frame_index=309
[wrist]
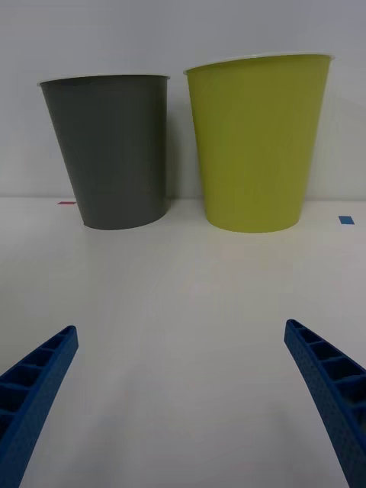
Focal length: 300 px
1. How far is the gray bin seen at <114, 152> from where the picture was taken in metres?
It's roughly 0.446 m from the lens.
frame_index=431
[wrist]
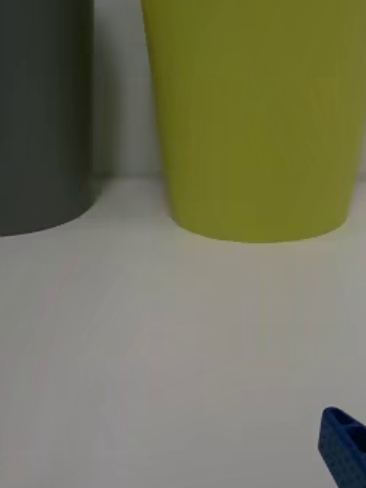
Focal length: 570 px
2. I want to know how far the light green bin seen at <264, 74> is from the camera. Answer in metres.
Somewhere near 0.406 m.
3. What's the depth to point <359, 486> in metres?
The camera is 0.127 m from point <359, 486>.
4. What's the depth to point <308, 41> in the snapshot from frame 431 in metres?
Maybe 0.397 m.
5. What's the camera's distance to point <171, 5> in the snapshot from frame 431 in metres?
Maybe 0.409 m.
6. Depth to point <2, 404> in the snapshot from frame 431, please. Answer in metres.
It's roughly 0.280 m from the lens.
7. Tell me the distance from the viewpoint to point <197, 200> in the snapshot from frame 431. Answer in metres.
Depth: 0.472 m.
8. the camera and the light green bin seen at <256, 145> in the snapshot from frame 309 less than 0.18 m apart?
No.
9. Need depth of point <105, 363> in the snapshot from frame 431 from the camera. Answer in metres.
It's 0.313 m away.
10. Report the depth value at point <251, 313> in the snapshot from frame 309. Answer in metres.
Somewhere near 0.284 m.
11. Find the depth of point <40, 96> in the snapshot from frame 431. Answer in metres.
Its depth is about 0.458 m.
